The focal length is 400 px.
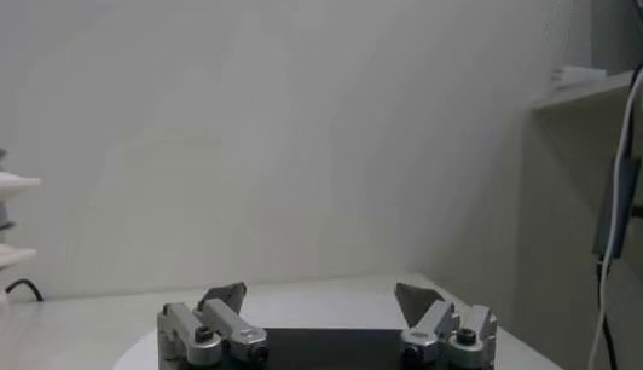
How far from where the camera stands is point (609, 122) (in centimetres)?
77.1

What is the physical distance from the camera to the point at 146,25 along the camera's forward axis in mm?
622

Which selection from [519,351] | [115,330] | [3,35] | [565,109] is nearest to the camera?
[519,351]

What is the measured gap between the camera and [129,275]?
63.4 centimetres

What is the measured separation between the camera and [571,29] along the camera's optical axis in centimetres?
75.0

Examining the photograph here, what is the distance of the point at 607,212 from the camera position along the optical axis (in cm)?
53.2

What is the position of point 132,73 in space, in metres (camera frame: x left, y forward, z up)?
(0.304, 0.622, 0.178)

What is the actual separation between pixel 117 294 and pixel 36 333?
0.15 m

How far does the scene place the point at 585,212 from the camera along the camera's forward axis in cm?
77.3

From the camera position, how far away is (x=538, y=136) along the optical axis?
2.458ft

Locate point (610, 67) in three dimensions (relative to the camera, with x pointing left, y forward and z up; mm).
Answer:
(-541, 771, 220)

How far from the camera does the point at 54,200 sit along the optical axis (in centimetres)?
61.2

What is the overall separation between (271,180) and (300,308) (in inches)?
9.08

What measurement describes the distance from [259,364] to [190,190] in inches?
21.52

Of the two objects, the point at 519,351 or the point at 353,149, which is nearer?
the point at 519,351

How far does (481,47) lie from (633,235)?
44.0 cm

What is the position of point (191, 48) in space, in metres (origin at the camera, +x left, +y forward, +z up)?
(0.211, 0.635, 0.219)

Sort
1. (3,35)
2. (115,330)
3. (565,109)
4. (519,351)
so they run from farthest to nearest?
1. (565,109)
2. (3,35)
3. (115,330)
4. (519,351)

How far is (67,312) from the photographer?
549 millimetres

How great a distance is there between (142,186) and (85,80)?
0.618ft

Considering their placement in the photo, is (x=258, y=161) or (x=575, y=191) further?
(x=575, y=191)

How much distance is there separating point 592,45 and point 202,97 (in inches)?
28.15

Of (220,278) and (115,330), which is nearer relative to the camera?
(115,330)
